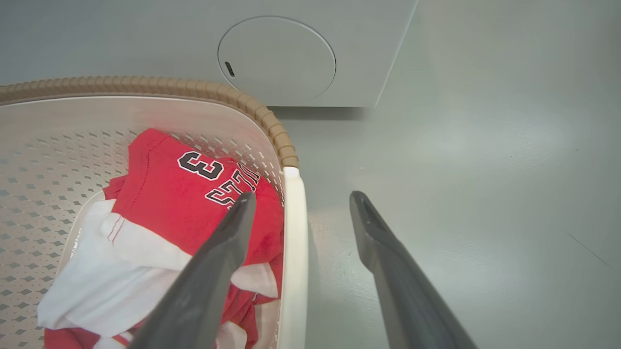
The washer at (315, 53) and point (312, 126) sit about 9.8 cm from each other.
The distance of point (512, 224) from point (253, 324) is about 27.2 cm.
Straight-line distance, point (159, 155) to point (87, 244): 7.6 cm.
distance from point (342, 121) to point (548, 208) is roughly 24.7 cm
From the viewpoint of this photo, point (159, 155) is 16.4 cm away.
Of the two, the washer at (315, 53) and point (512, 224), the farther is point (512, 224).
